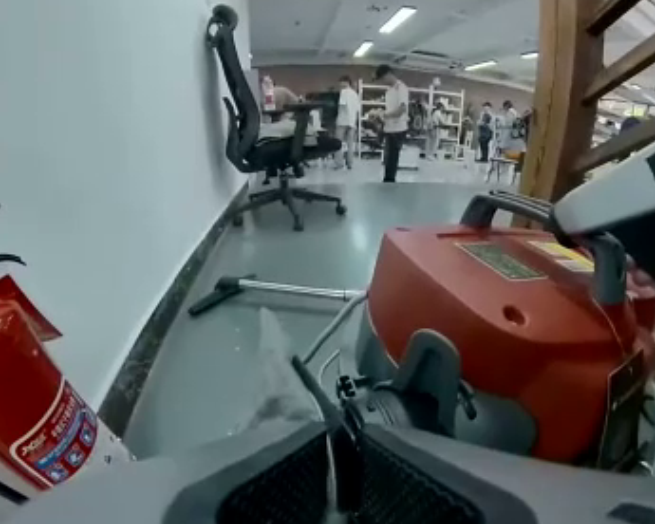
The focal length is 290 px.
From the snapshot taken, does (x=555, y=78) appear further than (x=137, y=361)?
Yes

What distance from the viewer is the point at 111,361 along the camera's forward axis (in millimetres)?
491

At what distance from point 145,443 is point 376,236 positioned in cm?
125.3

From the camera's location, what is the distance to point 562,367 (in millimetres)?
105

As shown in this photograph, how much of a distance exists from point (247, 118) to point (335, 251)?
0.774 m

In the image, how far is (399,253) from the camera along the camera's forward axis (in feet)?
0.603

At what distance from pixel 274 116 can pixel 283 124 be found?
1.519ft

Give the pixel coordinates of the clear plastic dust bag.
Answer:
(281, 380)

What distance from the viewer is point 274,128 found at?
1368 mm

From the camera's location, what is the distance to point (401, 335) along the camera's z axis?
0.172 m

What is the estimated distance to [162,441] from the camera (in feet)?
1.505

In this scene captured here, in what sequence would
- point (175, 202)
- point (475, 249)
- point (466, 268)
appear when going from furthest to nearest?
point (175, 202) → point (475, 249) → point (466, 268)

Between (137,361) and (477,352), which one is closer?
(477,352)

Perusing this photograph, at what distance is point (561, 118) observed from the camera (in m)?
0.660

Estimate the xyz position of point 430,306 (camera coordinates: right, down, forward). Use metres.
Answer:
(0.056, 0.024, 0.150)

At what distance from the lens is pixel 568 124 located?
647 mm

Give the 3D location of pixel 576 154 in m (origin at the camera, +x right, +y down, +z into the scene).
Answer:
(0.751, -0.346, 0.683)

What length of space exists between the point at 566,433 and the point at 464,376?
0.221 feet
